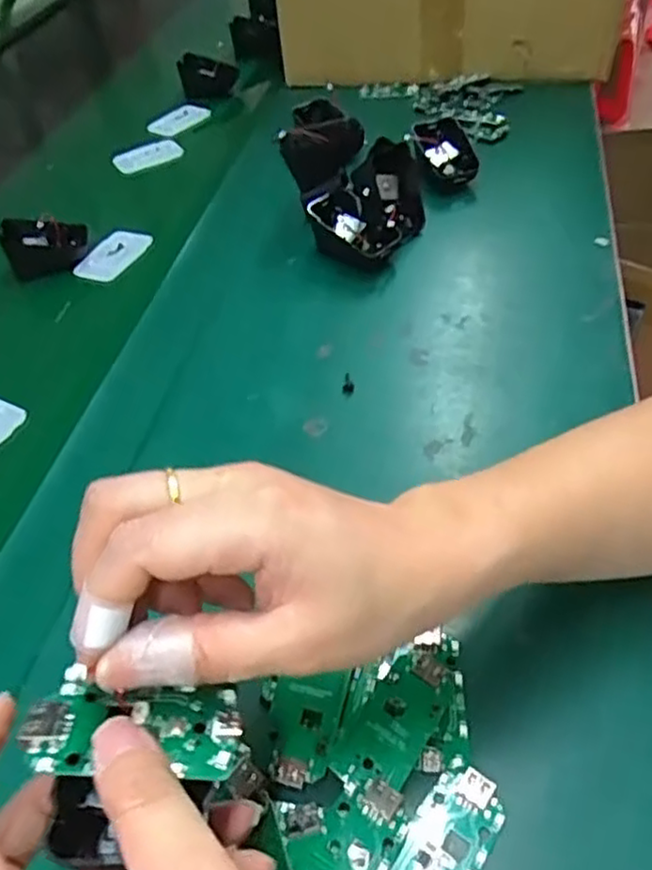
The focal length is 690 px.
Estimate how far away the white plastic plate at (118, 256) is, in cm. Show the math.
Edges: (73, 273), (152, 237)
Physical size ≈ 7.6 cm
Size in pixels = √((152 - 73)² + (273 - 237)²) = 87 px
Distance = focal length × physical size / size in pixels = 690 × 7.6 / 87 = 60.3 cm
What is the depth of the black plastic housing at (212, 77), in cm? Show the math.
Edges: (178, 73), (239, 73)
Physical size ≈ 7.3 cm
Size in pixels = 239 - 178 = 61 px
Distance = focal length × physical size / size in pixels = 690 × 7.3 / 61 = 82.6 cm
